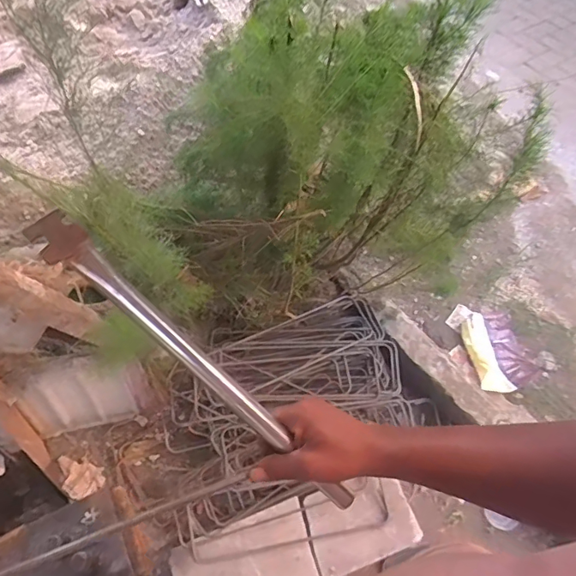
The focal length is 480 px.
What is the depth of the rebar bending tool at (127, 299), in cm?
43.1
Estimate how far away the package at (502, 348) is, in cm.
153.7
